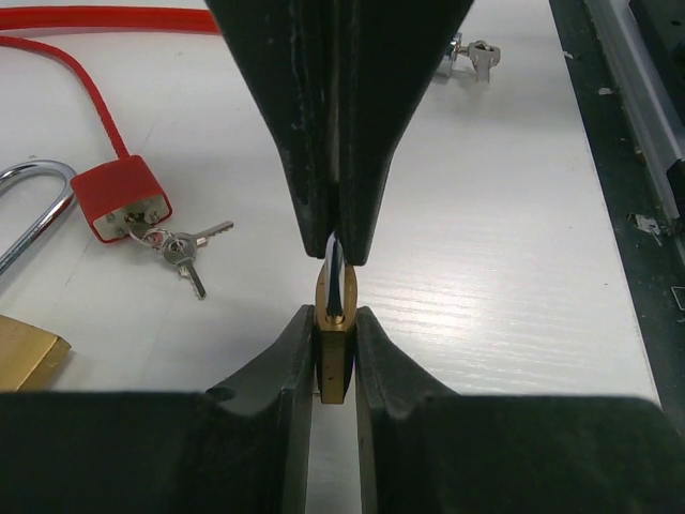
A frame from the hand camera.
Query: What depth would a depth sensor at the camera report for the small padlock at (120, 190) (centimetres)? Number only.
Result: 17.9
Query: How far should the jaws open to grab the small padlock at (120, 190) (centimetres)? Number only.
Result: 3.2
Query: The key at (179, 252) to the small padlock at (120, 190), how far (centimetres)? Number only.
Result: 3.7
